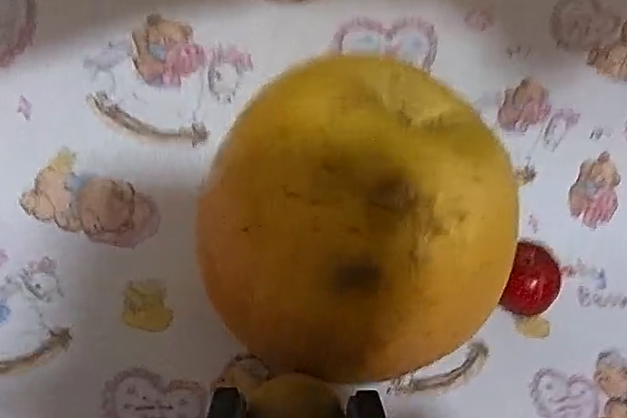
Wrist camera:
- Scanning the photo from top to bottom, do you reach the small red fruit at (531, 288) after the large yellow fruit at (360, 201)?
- yes
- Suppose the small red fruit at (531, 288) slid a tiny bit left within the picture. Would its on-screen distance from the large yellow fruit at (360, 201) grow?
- no
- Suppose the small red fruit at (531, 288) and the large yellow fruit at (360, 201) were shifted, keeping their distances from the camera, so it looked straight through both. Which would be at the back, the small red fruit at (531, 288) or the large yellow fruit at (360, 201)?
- the small red fruit
